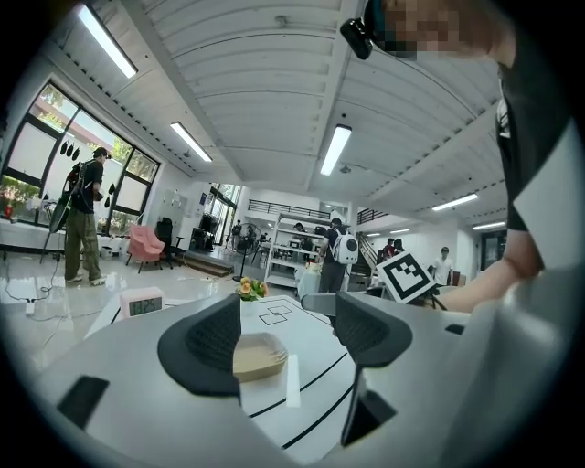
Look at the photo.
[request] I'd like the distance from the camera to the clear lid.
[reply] I don't see a clear lid.
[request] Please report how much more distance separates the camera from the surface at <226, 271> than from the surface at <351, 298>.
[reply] Approximately 2.99 m.
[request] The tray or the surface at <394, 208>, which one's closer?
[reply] the tray
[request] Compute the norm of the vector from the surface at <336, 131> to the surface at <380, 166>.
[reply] ~1.48 m
